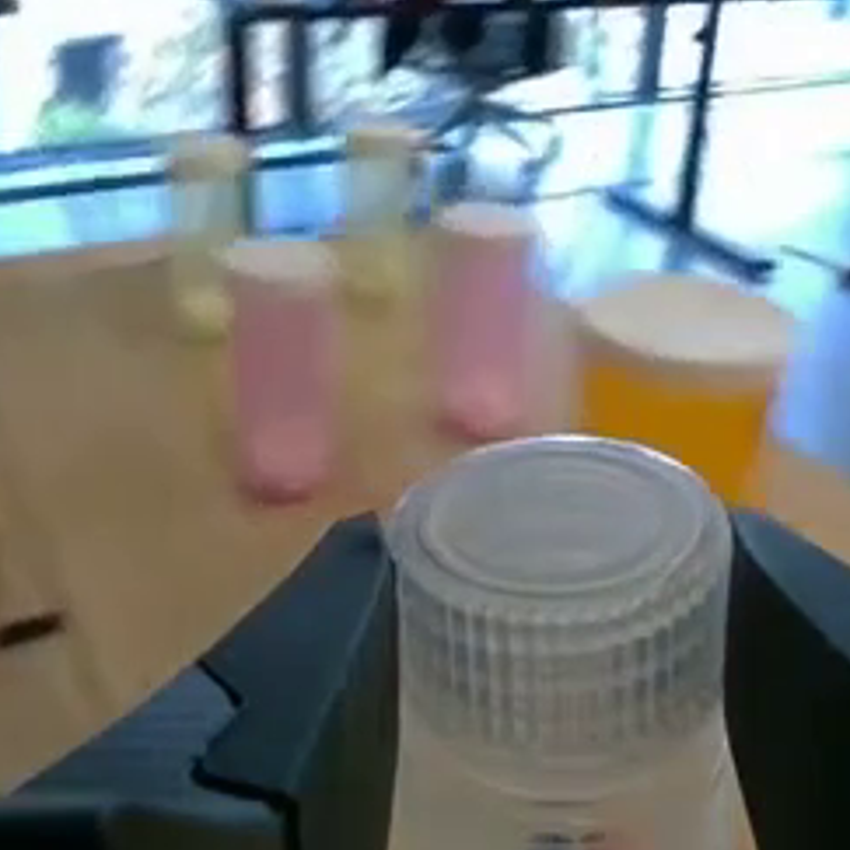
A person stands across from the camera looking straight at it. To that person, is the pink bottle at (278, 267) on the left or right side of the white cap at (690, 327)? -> Right
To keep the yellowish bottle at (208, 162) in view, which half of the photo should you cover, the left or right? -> Right
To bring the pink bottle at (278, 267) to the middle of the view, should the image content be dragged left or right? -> Right
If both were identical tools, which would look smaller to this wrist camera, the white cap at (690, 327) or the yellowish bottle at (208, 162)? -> The yellowish bottle
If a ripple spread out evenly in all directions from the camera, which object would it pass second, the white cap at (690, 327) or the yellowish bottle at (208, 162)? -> The yellowish bottle
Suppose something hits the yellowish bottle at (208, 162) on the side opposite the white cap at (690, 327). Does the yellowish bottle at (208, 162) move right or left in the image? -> Right
